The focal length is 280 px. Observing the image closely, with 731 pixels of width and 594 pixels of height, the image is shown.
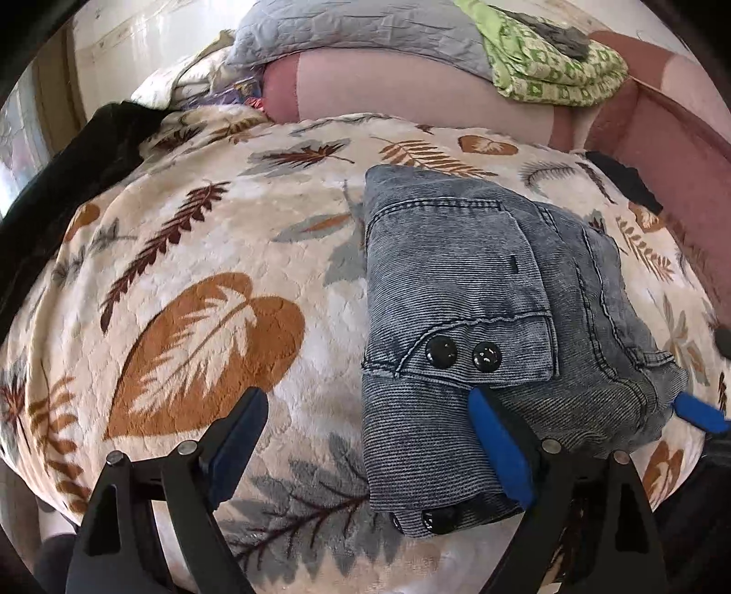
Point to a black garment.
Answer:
[77, 165]

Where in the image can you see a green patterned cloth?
(548,68)

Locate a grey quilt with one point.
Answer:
[365,27]

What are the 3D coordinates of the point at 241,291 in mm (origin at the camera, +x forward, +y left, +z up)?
(183, 86, 16)

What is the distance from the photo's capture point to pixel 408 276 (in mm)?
134

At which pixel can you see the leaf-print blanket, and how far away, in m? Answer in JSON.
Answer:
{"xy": [192, 283], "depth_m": 0.187}

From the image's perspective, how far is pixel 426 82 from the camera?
44.1 cm

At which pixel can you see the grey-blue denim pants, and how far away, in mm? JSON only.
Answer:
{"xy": [475, 320], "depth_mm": 119}

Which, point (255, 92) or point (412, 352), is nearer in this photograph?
point (412, 352)

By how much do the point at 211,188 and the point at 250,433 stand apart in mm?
306

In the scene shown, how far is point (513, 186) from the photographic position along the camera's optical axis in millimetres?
309

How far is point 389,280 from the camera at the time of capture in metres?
0.14

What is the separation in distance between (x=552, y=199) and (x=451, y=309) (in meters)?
0.32

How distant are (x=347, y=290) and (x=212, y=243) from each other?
0.13 meters

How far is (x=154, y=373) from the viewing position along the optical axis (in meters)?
0.14

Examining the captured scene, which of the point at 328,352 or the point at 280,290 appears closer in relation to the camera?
the point at 328,352

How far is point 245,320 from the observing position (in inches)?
6.60

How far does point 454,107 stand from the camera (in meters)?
0.47

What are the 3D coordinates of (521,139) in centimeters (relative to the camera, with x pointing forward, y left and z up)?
(49.3, -37.1, 41.3)

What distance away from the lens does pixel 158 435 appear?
0.12m

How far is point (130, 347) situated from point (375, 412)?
17.5cm
